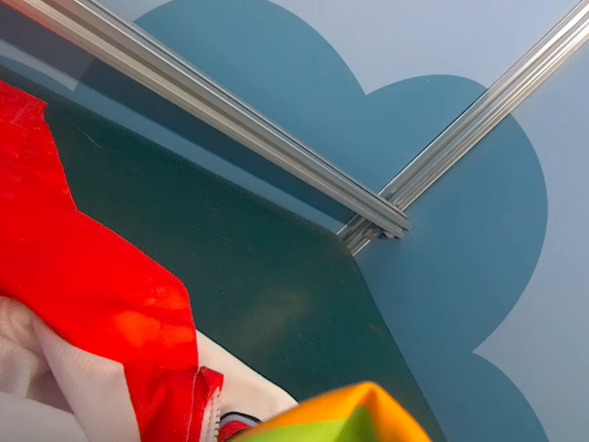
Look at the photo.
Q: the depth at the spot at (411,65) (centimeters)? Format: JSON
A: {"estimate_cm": 57.0}
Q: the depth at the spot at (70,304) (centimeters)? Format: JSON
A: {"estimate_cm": 26.8}
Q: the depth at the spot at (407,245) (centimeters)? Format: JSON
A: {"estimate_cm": 70.2}
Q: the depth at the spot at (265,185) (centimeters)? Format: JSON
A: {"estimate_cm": 62.9}
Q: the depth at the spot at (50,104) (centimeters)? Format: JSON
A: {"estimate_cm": 44.4}
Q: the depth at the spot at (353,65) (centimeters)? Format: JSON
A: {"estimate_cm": 54.8}
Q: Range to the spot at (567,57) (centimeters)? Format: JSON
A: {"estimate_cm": 59.7}
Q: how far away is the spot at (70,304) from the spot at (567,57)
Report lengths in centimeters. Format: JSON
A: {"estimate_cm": 64.0}
